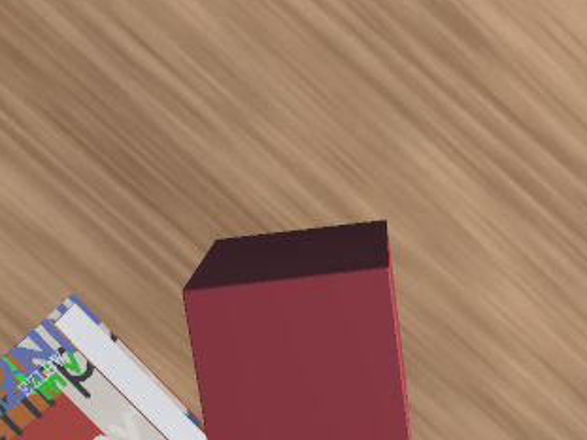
point-to-point distance pixel [167, 327]–the cube at [299, 352]: 5.6 cm
the cube at [299, 352] camera range: 19.3 cm
straight-line distance pixel [448, 29] to pixel [567, 388]: 9.5 cm
